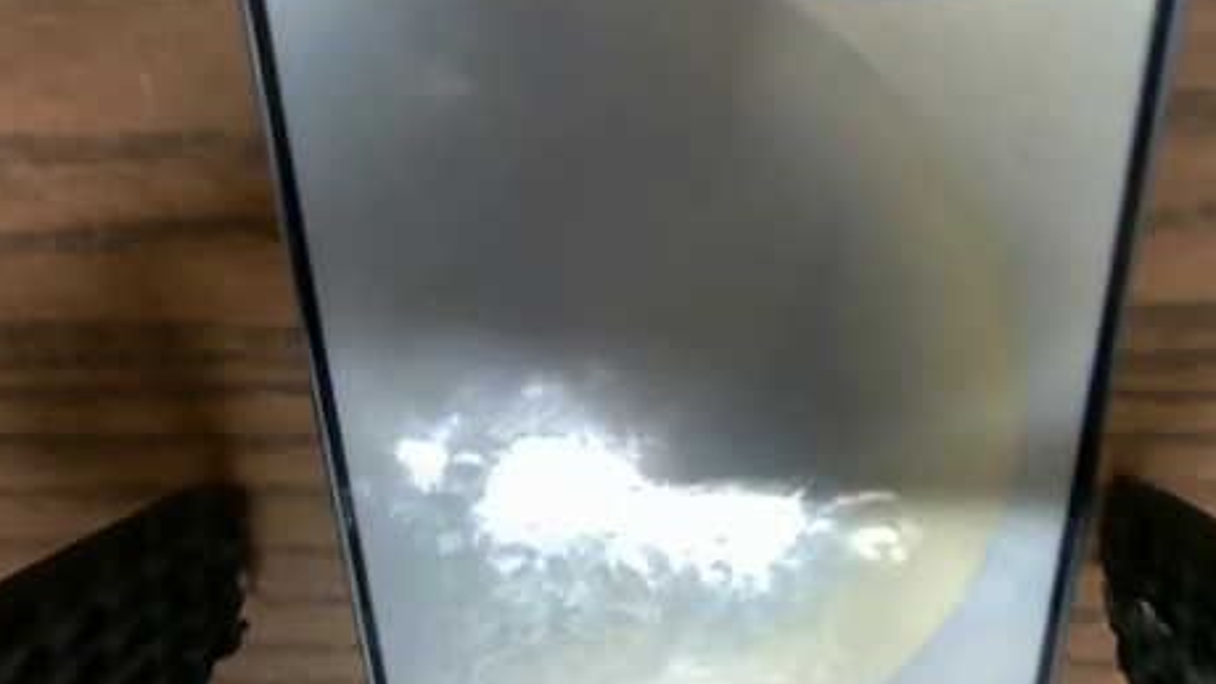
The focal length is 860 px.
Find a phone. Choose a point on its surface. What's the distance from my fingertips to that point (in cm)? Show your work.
Where the fingertips would meet: at (641, 538), depth ≈ 9.5 cm
Phone: at (715, 19), depth ≈ 7.7 cm
Forward = object depth − fingertip depth = 7.7 − 9.5 = -1.8 cm
Right of the fingertips ≈ 0.7 cm
Down from the fingertips ≈ -5.3 cm
Total distance = √(forward² + right² + down²) = √((-1.8)² + 0.7² + (-5.3)²) = 5.6 cm
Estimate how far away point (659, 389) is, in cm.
9.0
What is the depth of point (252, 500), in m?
0.095
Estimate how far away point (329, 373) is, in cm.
8.7
